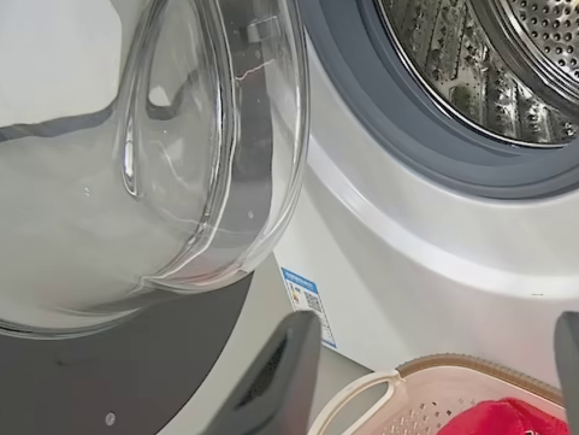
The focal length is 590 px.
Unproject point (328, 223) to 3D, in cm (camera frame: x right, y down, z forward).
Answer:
(4.0, 0.7, 61.2)

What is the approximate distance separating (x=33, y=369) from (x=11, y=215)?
0.283 ft

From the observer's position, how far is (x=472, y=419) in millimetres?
434

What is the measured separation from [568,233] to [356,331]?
32.6cm

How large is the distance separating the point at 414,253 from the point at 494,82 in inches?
10.77

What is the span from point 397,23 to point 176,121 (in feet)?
1.08

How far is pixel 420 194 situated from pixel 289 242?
223mm

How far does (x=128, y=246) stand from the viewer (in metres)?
0.30

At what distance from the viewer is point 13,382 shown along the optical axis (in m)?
0.30

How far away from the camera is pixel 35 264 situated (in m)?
0.28

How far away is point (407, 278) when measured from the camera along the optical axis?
55.3 centimetres

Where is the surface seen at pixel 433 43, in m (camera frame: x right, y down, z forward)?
(0.159, -0.193, 0.648)

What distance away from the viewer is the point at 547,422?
43.3 centimetres

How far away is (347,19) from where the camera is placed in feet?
1.68

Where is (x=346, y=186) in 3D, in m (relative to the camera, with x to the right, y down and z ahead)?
(0.054, -0.030, 0.573)

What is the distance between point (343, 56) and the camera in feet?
1.66

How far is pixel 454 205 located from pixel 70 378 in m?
0.31

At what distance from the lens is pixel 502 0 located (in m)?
0.68
